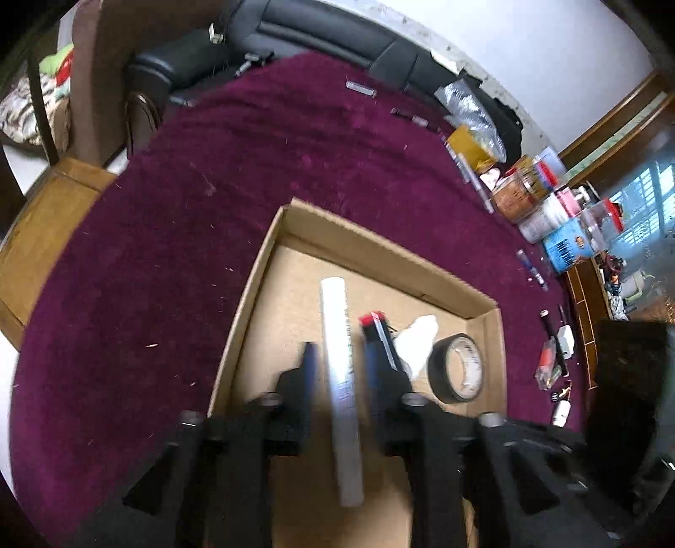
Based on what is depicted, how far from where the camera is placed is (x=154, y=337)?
110mm

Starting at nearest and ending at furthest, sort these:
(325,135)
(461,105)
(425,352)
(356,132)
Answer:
(425,352) → (325,135) → (356,132) → (461,105)

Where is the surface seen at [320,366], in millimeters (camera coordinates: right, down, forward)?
(-10, 47, 145)

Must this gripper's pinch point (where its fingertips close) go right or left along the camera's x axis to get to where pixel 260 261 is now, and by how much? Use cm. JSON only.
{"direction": "left", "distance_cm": 3.9}

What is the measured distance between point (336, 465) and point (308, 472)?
0.055 ft

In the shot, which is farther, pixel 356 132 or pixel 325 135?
pixel 356 132

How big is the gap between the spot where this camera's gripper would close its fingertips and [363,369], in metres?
0.033

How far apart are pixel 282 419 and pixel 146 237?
0.135 meters

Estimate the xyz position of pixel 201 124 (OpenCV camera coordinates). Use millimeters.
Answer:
(-121, -142, 173)

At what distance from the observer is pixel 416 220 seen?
0.834 feet

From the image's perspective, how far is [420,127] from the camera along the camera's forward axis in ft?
1.272

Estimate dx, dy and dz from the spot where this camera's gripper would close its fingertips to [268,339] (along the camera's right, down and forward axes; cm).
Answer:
(-3.9, -0.4, 1.0)

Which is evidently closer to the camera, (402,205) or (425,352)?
(425,352)

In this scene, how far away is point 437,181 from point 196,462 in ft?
1.216

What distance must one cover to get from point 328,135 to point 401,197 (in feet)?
0.339

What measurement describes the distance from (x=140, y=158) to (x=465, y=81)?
1.510 metres

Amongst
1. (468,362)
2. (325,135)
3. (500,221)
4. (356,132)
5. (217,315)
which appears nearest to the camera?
(217,315)

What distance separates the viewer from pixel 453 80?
906 mm

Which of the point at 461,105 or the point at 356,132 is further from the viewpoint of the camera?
the point at 461,105

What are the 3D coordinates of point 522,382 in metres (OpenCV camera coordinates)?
(0.227, 0.121, 0.246)

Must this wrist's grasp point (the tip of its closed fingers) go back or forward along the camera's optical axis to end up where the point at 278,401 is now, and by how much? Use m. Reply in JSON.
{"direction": "back", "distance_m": 0.055}

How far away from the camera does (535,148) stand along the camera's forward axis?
1.227m

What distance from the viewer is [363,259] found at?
0.176 metres

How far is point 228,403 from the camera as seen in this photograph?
0.113 metres

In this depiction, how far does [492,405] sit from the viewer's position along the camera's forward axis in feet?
0.559

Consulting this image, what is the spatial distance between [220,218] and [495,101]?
1.678m

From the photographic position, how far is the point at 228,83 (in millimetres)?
213
